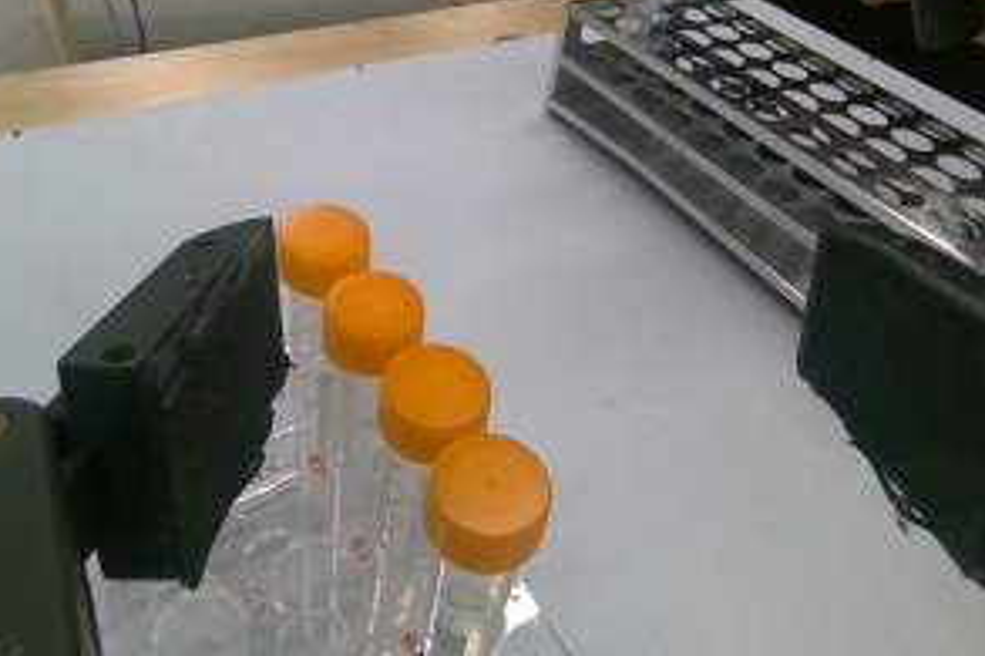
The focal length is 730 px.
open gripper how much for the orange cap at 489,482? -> 2.0 cm.
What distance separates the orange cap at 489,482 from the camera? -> 11.9 cm.
